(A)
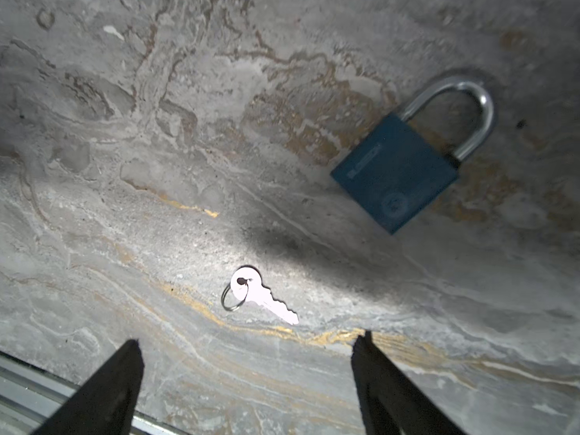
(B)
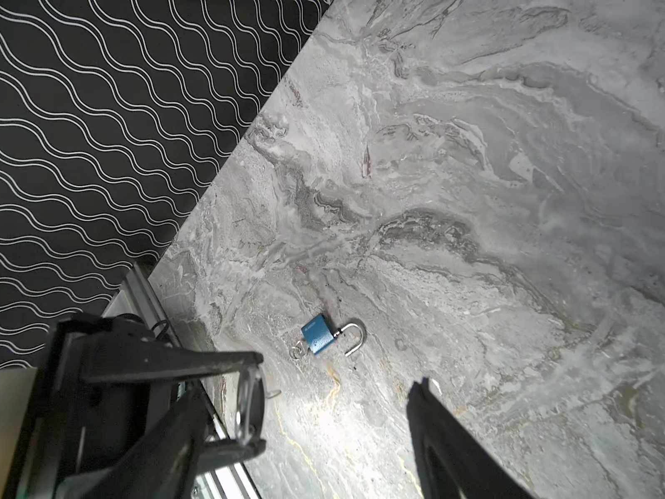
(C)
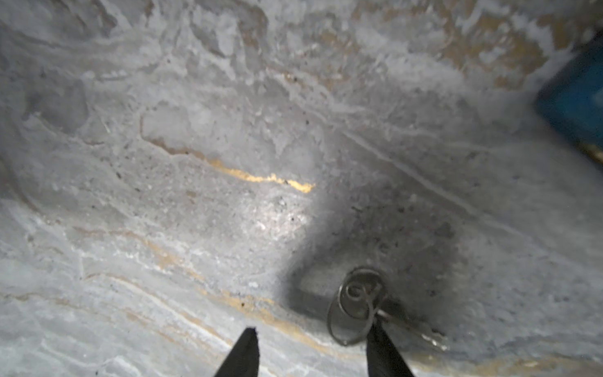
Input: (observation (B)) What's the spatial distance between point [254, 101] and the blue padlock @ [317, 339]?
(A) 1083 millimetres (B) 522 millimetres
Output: B
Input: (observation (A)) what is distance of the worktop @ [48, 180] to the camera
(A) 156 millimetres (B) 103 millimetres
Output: A
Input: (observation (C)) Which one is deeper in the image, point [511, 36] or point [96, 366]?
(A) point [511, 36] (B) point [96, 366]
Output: B
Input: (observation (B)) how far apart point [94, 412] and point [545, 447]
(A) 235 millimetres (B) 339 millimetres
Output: B
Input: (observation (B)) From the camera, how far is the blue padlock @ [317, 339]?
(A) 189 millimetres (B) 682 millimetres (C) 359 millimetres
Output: C
